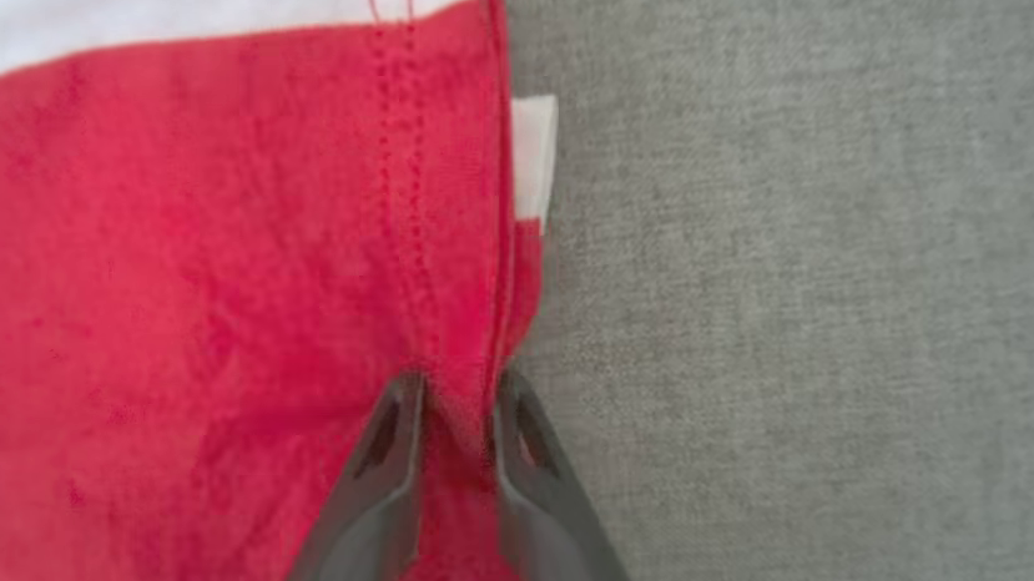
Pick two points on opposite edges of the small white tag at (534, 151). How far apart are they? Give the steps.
Physical size ~ 1.9 cm
Edge pixels: (534, 96), (534, 218)
Size in the image = 218 - 96 = 122 px
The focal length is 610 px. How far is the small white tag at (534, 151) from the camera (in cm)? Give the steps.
Distance = focal length * physical size / size in the image = 610 * 1.9 / 122 = 9.5 cm
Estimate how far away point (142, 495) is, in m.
0.102
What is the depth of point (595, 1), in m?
0.095
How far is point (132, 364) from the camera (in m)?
0.101
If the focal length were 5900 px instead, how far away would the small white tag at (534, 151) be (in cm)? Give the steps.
Distance = focal length * physical size / size in the image = 5900 * 1.9 / 122 = 91.9 cm
